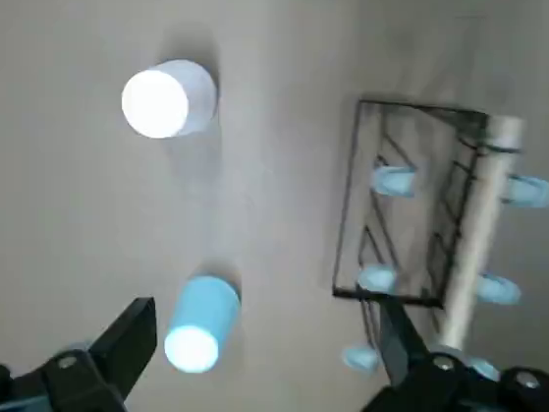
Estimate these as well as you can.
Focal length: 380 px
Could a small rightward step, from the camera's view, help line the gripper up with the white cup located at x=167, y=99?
No
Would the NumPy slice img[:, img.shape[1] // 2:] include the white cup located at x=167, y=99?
No
